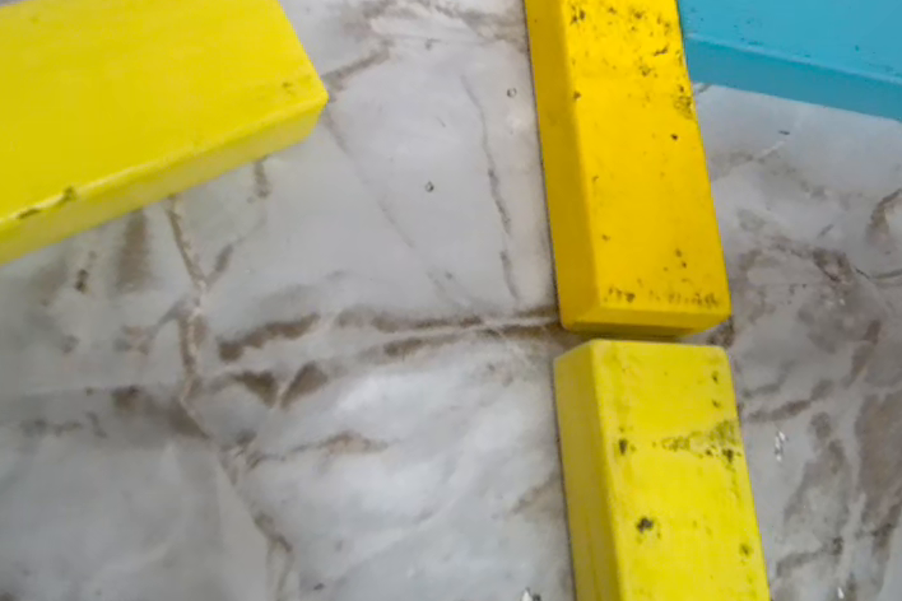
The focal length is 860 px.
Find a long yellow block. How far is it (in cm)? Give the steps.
Position in the image: (617, 120)
Edges: (538, 113), (691, 94)
Span in the image = √((691 - 538)² + (113 - 94)²) = 154 px
Real span ≈ 3.2 cm
Depth = focal length × real span / span in the image = 860 × 3.2 / 154 = 17.9 cm
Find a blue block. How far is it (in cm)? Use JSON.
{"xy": [804, 29], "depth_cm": 19.6}
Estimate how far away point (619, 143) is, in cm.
16.2
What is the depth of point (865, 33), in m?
0.206
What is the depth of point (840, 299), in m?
0.192
